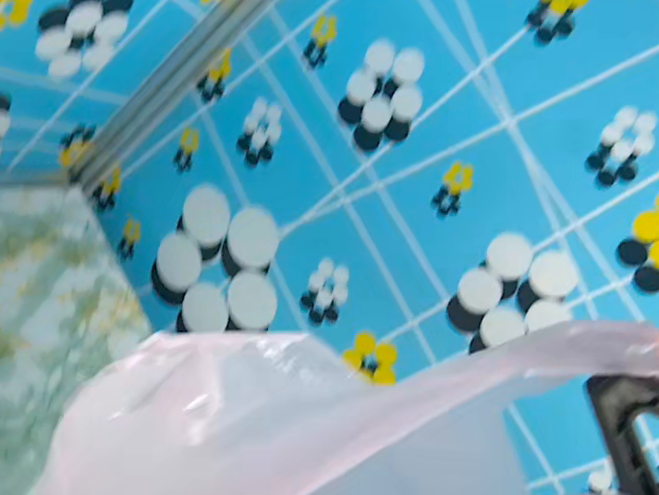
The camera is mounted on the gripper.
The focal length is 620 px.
Q: Would you say the spot at 243,92 or the spot at 640,71 is farther from the camera?
A: The more distant is the spot at 243,92.
Q: What is the Euclidean distance between the spot at 550,142 and the spot at 66,361?
A: Estimated: 58.3cm.
Q: I want to know how far the spot at 631,239 is from the camera.
A: 67.2cm or so.
